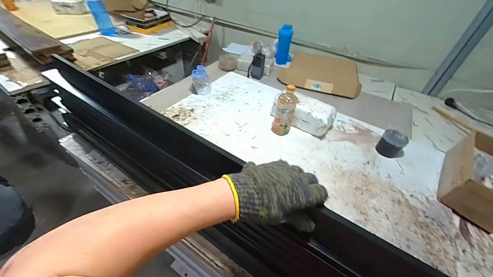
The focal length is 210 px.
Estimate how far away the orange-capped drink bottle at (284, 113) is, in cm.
80.1
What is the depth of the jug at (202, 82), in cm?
101.3
